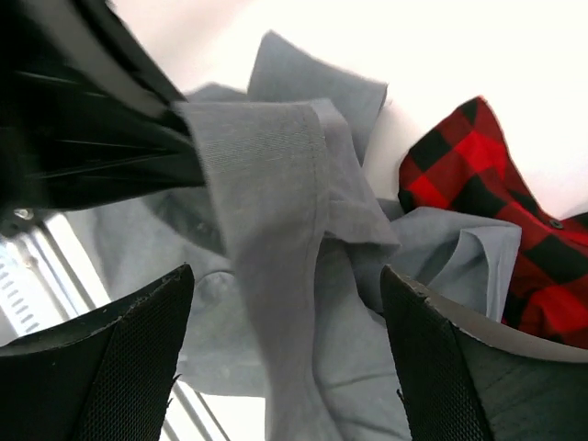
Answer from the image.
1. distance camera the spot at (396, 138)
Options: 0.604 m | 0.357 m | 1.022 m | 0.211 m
0.357 m
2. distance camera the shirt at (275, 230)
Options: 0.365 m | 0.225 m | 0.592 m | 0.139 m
0.139 m
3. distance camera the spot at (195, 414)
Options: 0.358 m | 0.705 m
0.358 m
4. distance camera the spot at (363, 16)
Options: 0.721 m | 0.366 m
0.366 m
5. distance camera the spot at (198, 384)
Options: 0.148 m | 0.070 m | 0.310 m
0.310 m
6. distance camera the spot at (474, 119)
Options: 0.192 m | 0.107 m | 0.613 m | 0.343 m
0.343 m
